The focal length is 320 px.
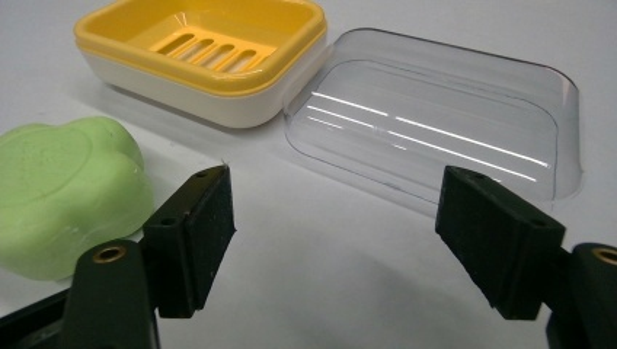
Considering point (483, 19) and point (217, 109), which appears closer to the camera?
point (217, 109)

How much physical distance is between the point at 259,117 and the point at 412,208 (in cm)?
8.4

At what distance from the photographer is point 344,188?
5.69 inches

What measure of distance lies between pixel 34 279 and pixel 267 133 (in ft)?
0.365

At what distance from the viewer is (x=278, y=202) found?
140mm

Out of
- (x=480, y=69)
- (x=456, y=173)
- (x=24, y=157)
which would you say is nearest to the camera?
(x=456, y=173)

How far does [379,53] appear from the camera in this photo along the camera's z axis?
0.212m

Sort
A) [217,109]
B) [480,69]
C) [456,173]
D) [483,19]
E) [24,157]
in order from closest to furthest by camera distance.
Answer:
[456,173]
[24,157]
[217,109]
[480,69]
[483,19]

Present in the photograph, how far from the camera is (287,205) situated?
13.9 centimetres

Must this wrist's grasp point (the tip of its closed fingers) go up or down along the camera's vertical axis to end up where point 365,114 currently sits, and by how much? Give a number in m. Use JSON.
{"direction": "up", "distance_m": 0.040}

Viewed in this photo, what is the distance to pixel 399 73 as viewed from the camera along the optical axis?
198 millimetres

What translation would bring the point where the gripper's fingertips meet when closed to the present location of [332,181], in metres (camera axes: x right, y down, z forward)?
(0.003, -0.003, 0.035)

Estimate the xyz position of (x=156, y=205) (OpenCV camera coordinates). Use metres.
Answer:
(-0.067, 0.014, 0.140)

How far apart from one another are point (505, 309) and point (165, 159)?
15.1 cm

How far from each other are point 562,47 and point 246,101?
223 millimetres

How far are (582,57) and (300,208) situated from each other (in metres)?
0.219

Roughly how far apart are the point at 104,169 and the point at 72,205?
15mm

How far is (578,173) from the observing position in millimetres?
146

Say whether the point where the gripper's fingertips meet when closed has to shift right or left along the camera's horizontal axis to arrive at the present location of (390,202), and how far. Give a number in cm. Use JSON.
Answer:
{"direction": "right", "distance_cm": 2.7}

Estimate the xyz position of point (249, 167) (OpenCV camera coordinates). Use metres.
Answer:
(-0.028, -0.003, 0.154)

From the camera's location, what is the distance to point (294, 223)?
13.3 cm

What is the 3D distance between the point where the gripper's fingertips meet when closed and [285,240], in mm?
32

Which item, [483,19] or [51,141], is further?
[483,19]

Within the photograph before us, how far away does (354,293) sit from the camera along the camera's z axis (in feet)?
0.376

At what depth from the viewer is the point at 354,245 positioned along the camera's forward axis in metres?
0.127

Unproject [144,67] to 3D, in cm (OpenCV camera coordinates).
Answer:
(-8.2, -5.4, 15.9)

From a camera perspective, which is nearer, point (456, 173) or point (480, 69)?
point (456, 173)
